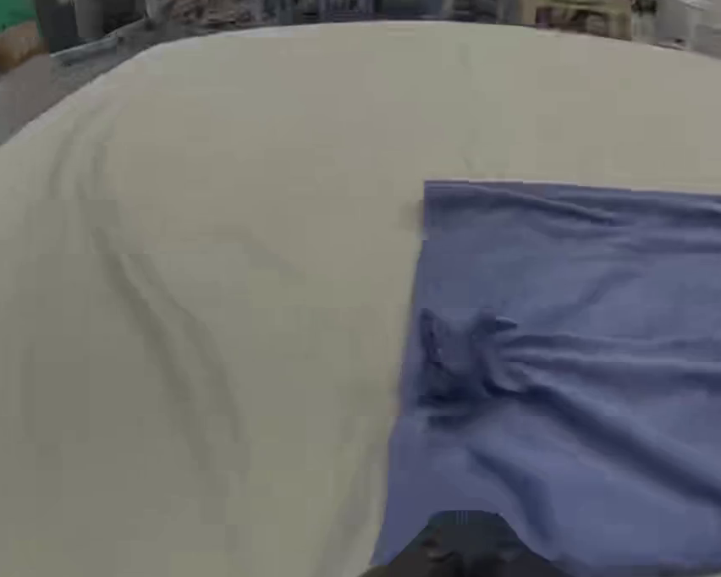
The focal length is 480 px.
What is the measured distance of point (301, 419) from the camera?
0.864 feet

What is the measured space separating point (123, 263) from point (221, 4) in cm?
404.4

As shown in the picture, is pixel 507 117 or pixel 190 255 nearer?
pixel 190 255

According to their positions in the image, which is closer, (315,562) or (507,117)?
(315,562)

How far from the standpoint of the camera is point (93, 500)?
23.7 centimetres

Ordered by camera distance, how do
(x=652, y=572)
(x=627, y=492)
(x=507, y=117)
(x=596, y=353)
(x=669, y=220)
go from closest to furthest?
(x=652, y=572), (x=627, y=492), (x=596, y=353), (x=669, y=220), (x=507, y=117)

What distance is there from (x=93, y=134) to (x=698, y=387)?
0.83 m

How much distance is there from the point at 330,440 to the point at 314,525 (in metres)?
0.05

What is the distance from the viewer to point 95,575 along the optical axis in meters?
0.20

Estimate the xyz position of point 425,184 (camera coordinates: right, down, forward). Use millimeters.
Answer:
(55, -93, 417)

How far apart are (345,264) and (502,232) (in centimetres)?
12.4

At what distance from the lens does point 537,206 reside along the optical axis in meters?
0.38

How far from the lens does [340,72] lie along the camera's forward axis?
0.75 metres

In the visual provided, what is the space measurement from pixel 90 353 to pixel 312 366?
0.17 metres

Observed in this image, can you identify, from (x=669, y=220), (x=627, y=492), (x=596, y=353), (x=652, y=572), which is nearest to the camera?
(x=652, y=572)

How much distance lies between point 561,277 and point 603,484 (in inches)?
6.31

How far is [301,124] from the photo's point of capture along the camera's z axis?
57.9 centimetres

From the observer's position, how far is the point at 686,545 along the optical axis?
0.17 meters

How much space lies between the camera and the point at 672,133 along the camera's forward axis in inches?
20.56

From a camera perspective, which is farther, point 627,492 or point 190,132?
point 190,132

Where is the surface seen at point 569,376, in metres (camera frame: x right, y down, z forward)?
(0.122, 0.052, 0.260)

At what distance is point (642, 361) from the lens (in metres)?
0.26

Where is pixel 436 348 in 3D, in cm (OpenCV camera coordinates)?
(4.5, 3.6, 28.7)
